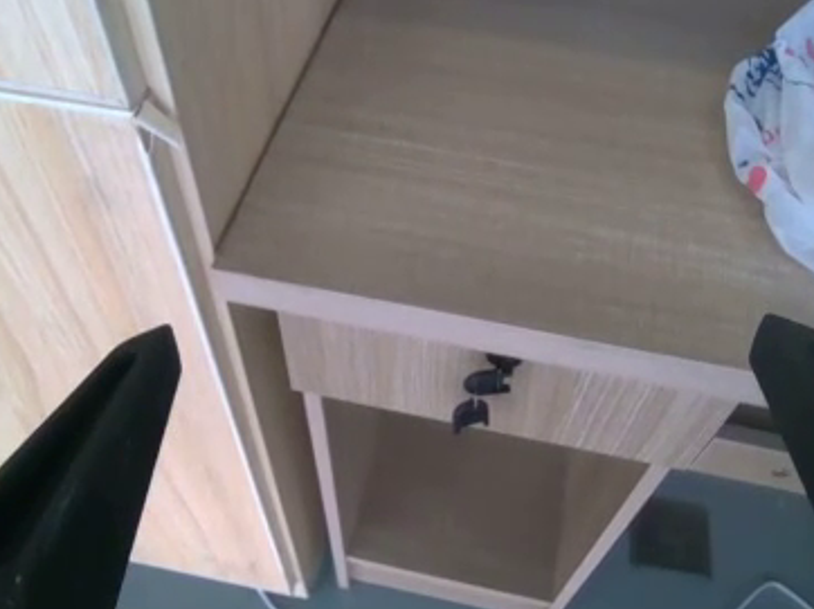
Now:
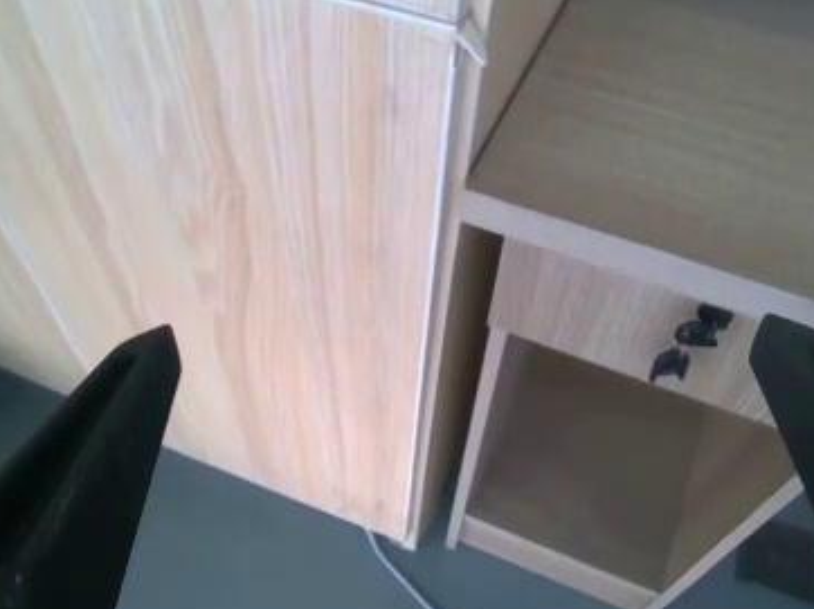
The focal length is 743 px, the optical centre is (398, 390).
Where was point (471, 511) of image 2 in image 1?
[353, 553]
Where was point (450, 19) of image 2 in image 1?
[122, 105]
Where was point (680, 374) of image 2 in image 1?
[484, 419]
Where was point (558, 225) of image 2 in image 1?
[316, 294]
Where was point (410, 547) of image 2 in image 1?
[301, 595]
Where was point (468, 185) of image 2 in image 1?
[216, 264]
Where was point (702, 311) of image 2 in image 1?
[492, 359]
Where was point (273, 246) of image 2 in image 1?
[41, 342]
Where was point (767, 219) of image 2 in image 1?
[537, 253]
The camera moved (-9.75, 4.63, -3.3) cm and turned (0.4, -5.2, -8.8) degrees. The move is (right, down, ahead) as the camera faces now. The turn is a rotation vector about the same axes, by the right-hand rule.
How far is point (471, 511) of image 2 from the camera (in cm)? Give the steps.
Same point in image 1: (353, 553)
Lens distortion: small
Corrected for the turn = (353, 553) rotated by (-0.4, 5.2, 8.8) degrees = (395, 554)
Disparity in x = 395 - 471 = -76 px
Pixels from centre = 395 - 398 = -3 px
Depth = (focal length × move right - pixels from centre × move ahead) / disparity = (743 × (-9.75) - (-3) × (-3.3)) / (-76) = (-7244.25 - 9.9) / (-76) = -7254.15 / (-76) = 95.4 cm
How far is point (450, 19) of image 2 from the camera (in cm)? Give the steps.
Same point in image 1: (122, 105)
Lens distortion: small
Corrected for the turn = (122, 105) rotated by (-0.4, 5.2, 8.8) degrees = (241, 86)
Disparity in x = 241 - 450 = -209 px
Pixels from centre = 241 - 398 = -157 px
Depth = (focal length × move right - pixels from centre × move ahead) / disparity = (743 × (-9.75) - (-157) × (-3.3)) / (-209) = (-7244.25 - 518.1) / (-209) = -7762.35 / (-209) = 37.1 cm
